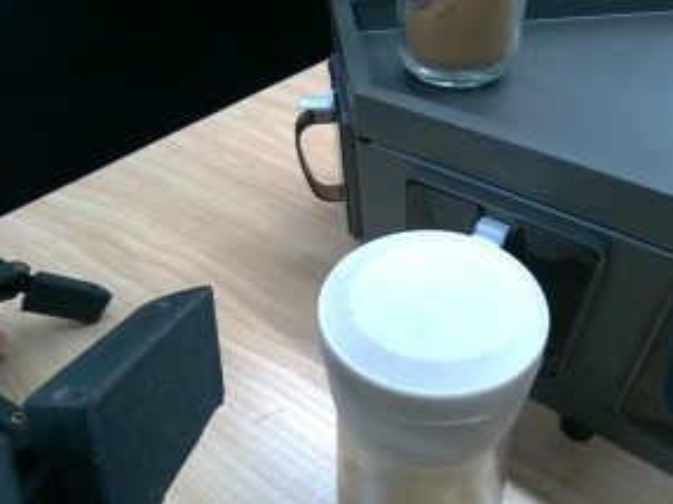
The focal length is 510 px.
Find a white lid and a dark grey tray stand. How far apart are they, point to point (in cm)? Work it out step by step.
White lid: at (432, 341), depth ≈ 11.4 cm
Dark grey tray stand: at (650, 130), depth ≈ 20.5 cm
Gap across the image ≈ 12.1 cm
Depth gap = 20.5 - 11.4 = 9.1 cm
Distance = sqrt(gap across the image^2 + depth gap^2) = sqrt(12.1^2 + 9.1^2) = 15.1 cm
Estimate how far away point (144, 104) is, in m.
1.11
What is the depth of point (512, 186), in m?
0.17
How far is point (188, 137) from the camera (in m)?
0.45
